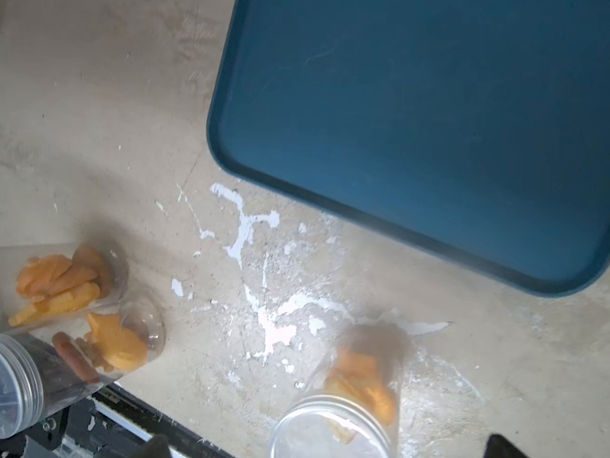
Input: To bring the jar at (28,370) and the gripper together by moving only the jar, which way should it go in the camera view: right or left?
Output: Right
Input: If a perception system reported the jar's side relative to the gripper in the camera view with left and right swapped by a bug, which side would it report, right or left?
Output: Right
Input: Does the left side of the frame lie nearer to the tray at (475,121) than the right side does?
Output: No
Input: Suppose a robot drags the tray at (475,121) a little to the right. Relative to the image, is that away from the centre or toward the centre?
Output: Away from the centre
